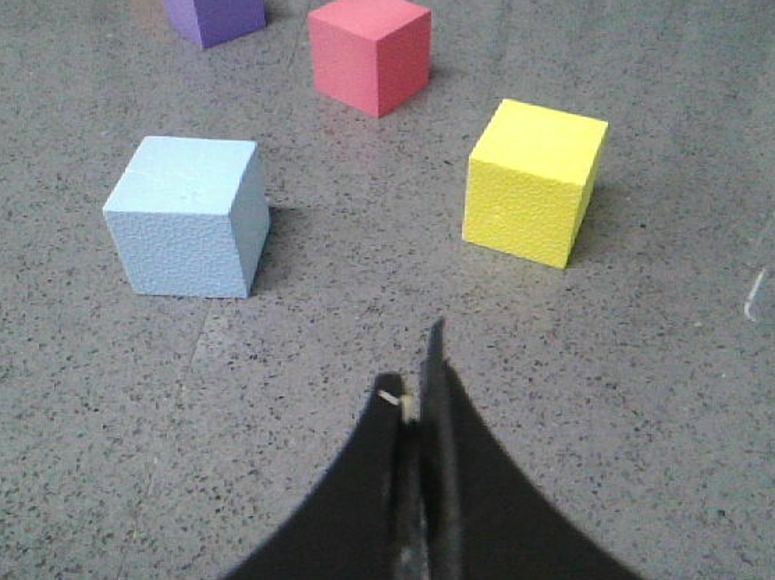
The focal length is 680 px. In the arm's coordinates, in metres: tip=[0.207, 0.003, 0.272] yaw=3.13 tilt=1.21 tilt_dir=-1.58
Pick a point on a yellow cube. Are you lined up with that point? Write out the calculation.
Yellow cube: at (534, 157)
Where the gripper would land if lowered straight down: below the picture
Offset right in the picture ≈ 0.060 m
Offset up in the picture ≈ 0.222 m
Picture right, in the arm's axes = (cos(yaw), sin(yaw)) = (cos(3.13), sin(3.13)) = (-1.000, 0.012)
Picture up, in the arm's axes = (-sin(yaw), cos(yaw)) = (-0.012, -1.000)
Move = offset right × picture right + offset up × picture up = 0.060 × (-1.000, 0.012) + 0.222 × (-0.012, -1.000) = (-0.063, -0.221) m
Goal = tip + move = (0.207, 0.003) + (-0.063, -0.221) = (0.144, -0.218) m
Distance to move = √((-0.063)² + (-0.221)²) = 0.230 m
Lined up (within 0.02 m)? 0.230 ≥ 0.02, so no
